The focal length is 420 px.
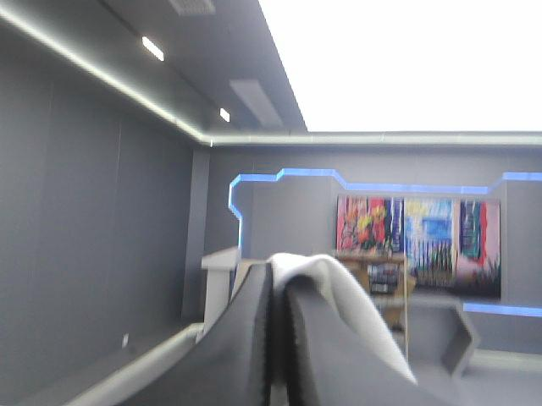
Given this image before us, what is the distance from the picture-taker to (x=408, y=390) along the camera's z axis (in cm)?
6.4

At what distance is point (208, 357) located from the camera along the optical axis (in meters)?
0.076

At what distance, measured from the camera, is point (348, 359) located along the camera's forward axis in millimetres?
73

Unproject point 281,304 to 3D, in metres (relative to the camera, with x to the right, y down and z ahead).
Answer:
(0.003, 0.032, 0.109)

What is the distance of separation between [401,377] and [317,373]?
0.013 metres

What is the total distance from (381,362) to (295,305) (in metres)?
0.025

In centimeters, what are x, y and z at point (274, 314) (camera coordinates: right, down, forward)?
(0.1, 3.5, 11.1)

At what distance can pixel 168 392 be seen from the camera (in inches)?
2.48

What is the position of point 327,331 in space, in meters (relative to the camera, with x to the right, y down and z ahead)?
(0.011, 0.029, 0.083)

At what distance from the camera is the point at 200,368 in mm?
74

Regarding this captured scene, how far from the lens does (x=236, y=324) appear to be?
0.086 m

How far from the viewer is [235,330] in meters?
0.084

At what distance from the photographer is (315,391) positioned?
0.063 metres

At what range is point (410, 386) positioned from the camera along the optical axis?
0.063 m
